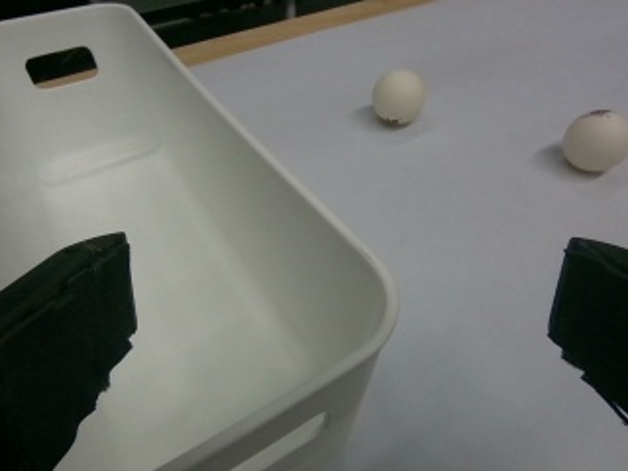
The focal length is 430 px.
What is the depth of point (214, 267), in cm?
23.7
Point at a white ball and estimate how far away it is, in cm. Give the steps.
Pixel: (597, 142)
Edge pixels: (598, 110), (598, 171)
Size in pixels = 171 − 110 = 61 px
Actual size ≈ 3.9 cm
Distance = focal length × actual size ÷ size in pixels = 430 × 3.9 ÷ 61 = 27.5 cm
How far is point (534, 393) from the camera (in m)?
0.189
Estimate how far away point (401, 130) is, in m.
0.330
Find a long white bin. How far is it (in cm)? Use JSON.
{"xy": [112, 152], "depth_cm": 30.7}
